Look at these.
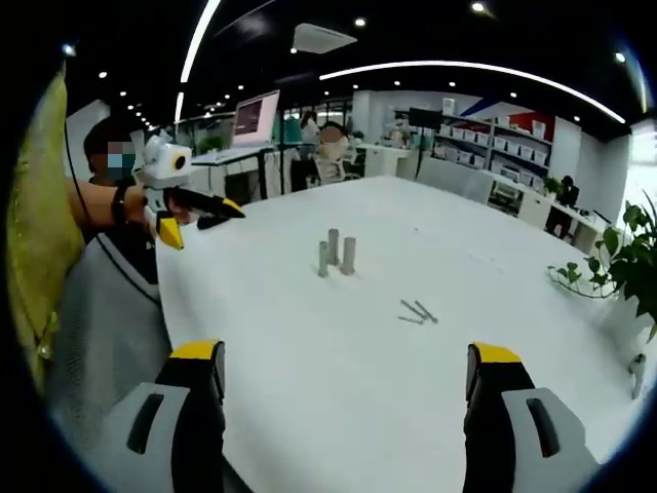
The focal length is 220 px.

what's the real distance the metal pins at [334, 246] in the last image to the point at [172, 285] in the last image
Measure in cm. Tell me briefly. Somewhere around 31.4 cm.
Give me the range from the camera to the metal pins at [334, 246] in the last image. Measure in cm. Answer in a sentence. It's about 38.8 cm away.
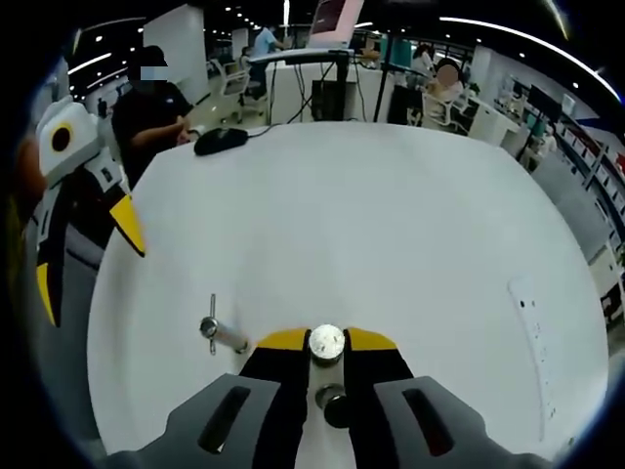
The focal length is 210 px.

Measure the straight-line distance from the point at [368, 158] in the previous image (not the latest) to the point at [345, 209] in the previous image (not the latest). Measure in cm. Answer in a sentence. It's about 319.9 cm.
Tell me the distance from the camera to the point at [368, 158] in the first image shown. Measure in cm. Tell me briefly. 345.9 cm from the camera.
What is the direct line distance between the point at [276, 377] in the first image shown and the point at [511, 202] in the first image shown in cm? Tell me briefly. Roughly 449.2 cm in a straight line.
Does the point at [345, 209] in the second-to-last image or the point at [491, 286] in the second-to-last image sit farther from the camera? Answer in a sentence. The point at [345, 209] in the second-to-last image is further.
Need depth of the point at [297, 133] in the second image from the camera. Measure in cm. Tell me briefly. Depth: 37.5 cm.
